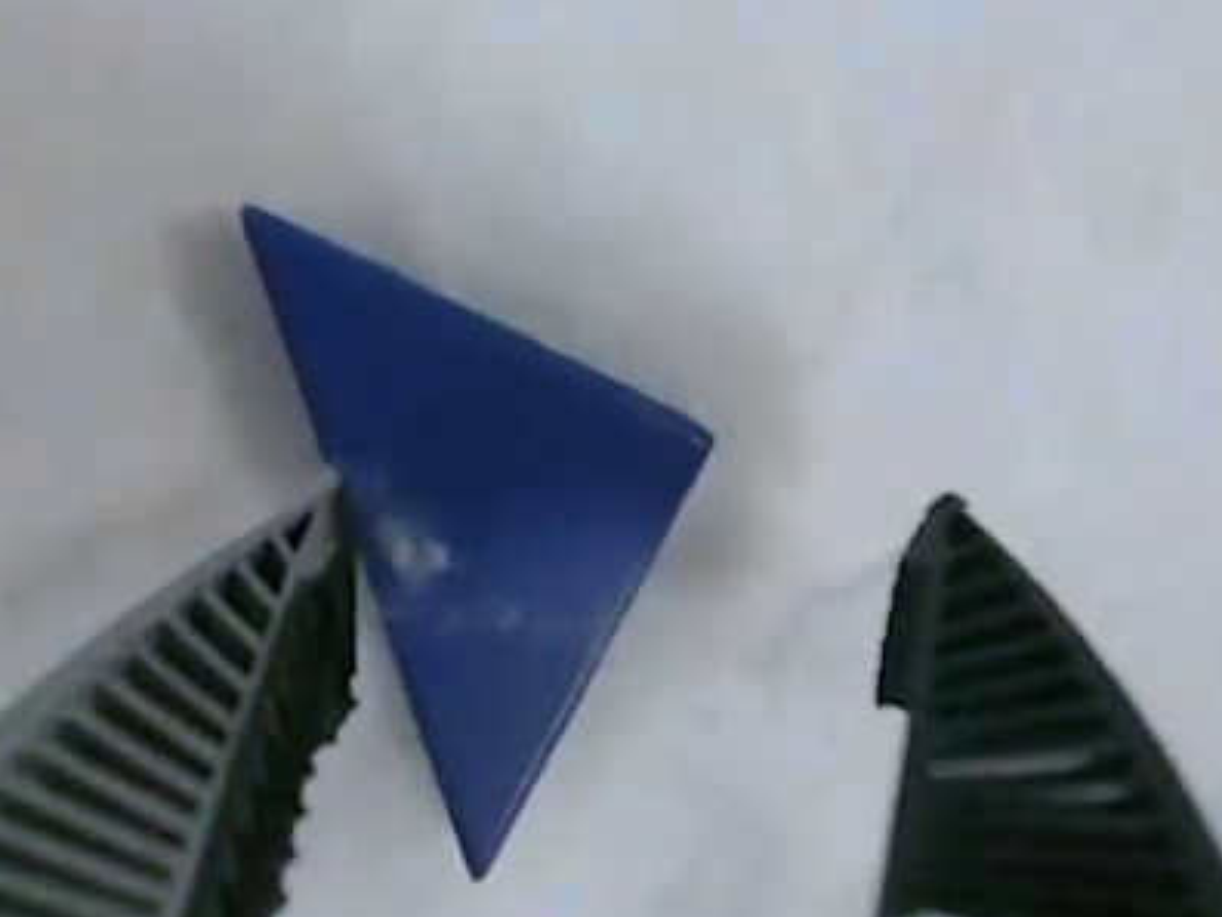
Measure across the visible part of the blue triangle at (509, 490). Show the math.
True span ≈ 3.1 cm
Endpoints: (359, 543), (699, 424)
Span in pixels = √((699 − 359)² + (543 − 424)²) = 360 px
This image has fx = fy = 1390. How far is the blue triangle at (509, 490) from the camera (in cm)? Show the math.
Distance = focal length × true span ÷ span in pixels = 1390 × 3.1 ÷ 360 = 12.0 cm
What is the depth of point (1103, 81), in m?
0.13
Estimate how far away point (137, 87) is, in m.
0.12
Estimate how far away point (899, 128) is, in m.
0.13
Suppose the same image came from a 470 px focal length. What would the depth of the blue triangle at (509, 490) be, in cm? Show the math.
Distance = focal length × true span ÷ span in pixels = 470 × 3.1 ÷ 360 = 4.0 cm
